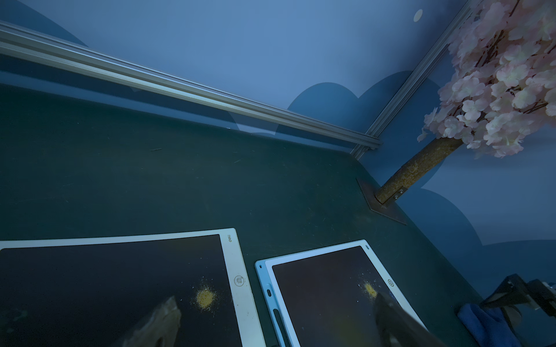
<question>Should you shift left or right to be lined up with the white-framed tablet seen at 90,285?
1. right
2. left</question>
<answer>2. left</answer>
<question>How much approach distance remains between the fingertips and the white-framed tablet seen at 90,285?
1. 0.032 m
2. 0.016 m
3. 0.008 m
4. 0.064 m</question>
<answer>4. 0.064 m</answer>
